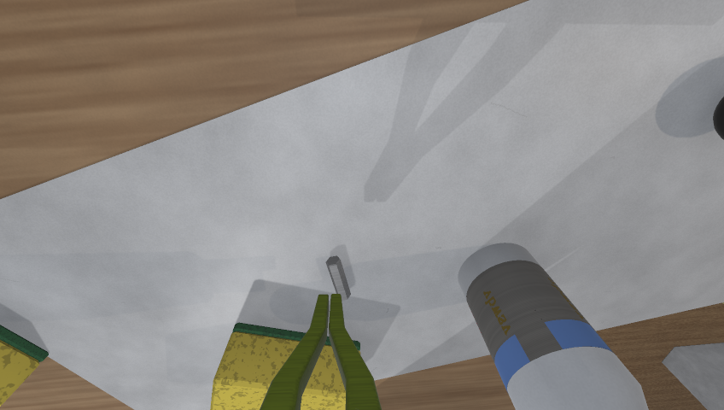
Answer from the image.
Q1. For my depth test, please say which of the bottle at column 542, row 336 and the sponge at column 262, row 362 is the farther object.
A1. sponge

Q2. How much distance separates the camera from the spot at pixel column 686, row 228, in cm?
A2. 16.5

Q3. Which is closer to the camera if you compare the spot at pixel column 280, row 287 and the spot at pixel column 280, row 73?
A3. spot at pixel column 280, row 73

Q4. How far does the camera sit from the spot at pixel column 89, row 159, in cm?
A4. 12.9

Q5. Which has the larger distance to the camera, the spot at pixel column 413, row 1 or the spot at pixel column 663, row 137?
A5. spot at pixel column 663, row 137

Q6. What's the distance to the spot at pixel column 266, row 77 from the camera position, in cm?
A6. 11.5

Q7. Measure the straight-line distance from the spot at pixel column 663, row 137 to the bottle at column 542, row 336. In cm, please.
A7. 11.3

